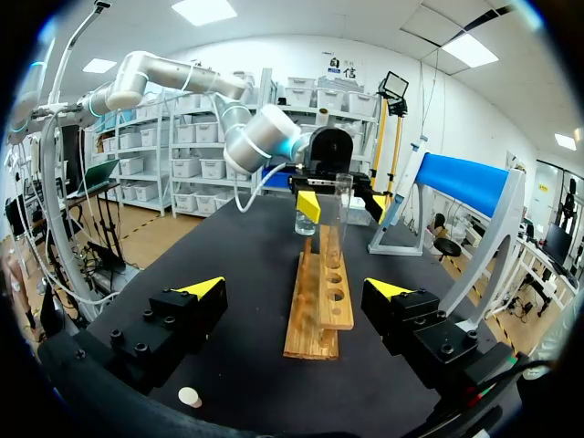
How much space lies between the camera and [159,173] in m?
2.026

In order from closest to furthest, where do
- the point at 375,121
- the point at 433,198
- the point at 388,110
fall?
the point at 375,121 < the point at 388,110 < the point at 433,198

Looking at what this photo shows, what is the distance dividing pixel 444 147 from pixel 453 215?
1036 mm

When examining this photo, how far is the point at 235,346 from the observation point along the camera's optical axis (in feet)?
0.648

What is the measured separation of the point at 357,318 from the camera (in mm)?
261

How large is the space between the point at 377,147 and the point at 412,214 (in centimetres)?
136.7

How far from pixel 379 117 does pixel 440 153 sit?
1.369 meters

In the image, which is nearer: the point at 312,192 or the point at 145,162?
the point at 312,192

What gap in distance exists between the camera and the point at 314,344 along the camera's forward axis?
201 mm

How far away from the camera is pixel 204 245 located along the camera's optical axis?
1.371ft

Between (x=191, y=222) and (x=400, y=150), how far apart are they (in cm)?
284.5

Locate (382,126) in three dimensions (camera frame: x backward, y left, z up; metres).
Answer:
(-1.585, -0.835, 0.843)

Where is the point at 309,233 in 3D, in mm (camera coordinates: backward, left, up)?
(-525, -38, -52)

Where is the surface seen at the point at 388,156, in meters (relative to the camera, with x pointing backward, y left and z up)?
(-2.220, -1.196, 0.745)

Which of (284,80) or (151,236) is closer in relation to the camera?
(151,236)

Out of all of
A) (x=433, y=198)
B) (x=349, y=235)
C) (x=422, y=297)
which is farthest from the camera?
(x=433, y=198)

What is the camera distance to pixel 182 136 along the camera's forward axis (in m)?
1.915

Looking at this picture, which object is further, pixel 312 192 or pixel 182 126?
pixel 182 126

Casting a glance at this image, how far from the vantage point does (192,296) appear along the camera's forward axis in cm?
7.1

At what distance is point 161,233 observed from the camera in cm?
181.5

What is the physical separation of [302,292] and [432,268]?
1.159 ft

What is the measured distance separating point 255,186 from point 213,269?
174.0 centimetres

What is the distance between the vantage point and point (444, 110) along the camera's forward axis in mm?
1892
